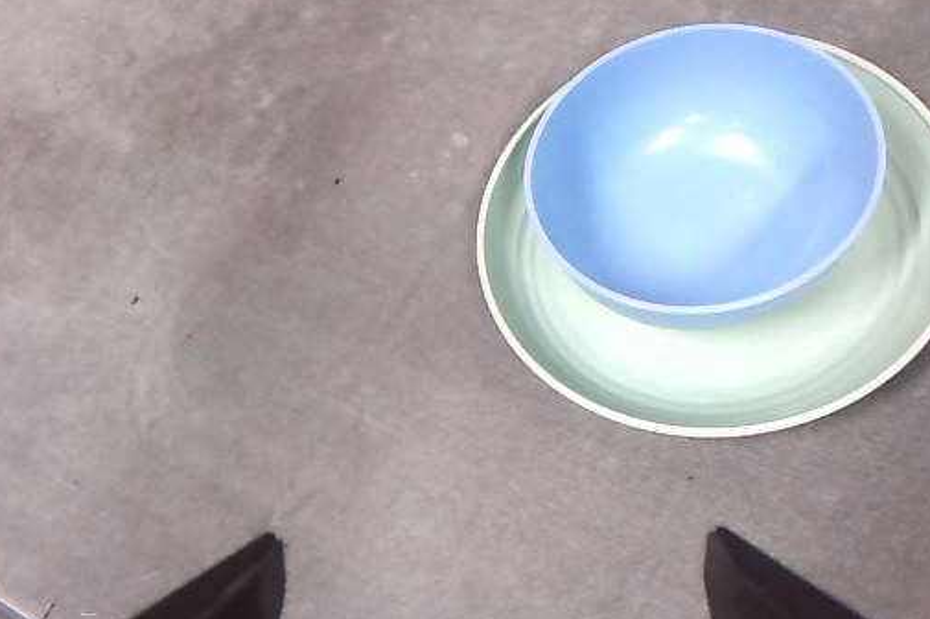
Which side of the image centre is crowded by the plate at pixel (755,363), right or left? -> Right
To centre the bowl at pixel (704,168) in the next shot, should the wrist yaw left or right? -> Right
